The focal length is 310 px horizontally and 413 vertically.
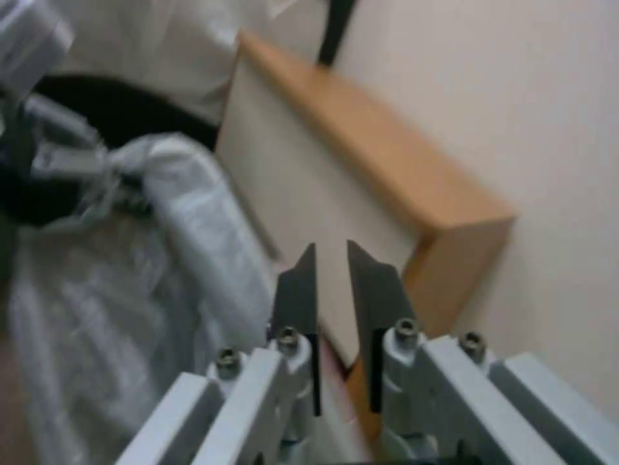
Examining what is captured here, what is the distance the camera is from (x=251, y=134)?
0.476 meters

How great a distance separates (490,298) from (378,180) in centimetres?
39.0

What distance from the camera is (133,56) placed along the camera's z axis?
1.499 ft

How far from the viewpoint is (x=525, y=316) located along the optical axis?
1.744 ft

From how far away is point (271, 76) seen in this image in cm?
42.3

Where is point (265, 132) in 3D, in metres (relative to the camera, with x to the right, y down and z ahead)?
(-0.062, -0.109, 0.451)

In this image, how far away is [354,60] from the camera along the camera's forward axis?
74.0cm

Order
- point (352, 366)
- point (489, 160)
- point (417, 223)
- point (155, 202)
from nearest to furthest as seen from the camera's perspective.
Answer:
point (155, 202) → point (417, 223) → point (352, 366) → point (489, 160)

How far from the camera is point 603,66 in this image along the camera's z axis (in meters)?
0.449

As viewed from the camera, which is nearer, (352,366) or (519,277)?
(352,366)

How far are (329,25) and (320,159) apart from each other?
0.472 m

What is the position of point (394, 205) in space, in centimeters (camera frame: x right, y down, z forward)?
(8.1, -2.0, 29.8)

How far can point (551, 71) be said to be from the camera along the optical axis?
0.489 metres

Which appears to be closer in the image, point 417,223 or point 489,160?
point 417,223

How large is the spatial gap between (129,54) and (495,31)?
1.946 ft

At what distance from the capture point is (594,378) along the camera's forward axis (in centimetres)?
47.3

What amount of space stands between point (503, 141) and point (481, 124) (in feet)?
0.141

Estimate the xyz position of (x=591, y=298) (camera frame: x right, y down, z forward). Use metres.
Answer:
(0.428, 0.074, 0.470)

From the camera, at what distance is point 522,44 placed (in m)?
0.513

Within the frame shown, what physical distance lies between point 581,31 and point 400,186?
39.1 cm

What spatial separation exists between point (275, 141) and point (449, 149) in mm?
359

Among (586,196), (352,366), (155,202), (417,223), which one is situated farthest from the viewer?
(586,196)
